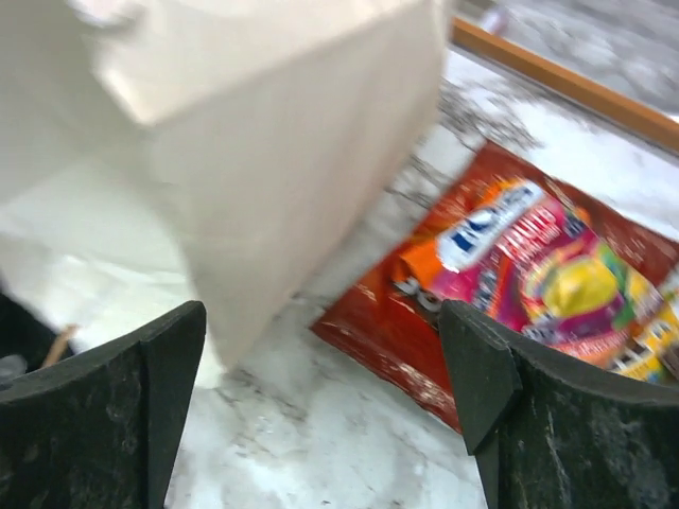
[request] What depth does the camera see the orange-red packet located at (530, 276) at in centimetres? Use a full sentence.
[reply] Along the camera's viewing axis, the orange-red packet located at (530, 276) is 24 centimetres out.
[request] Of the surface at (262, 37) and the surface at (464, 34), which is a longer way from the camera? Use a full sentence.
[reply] Ranking the surface at (262, 37) and the surface at (464, 34) by depth, the farther comes out as the surface at (464, 34).
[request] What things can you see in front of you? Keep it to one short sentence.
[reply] I can see a whitish bag, a reddish-brown packet, a colourful pink and orange packet, and part of a yellow one.
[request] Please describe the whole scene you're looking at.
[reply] My two dark gripper fingers reach in from the bottom over a white and grey marbled surface. A large, blurry whitish bag stands on the left, and some colourful packets lie in a pile on the right. A brown strip runs along the edge of the surface at the upper right.
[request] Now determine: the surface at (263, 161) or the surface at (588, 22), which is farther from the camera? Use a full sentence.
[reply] Of the surface at (263, 161) and the surface at (588, 22), the more distant from the viewpoint is the surface at (588, 22).
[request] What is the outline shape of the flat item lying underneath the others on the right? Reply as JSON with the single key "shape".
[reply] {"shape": "rectangular"}
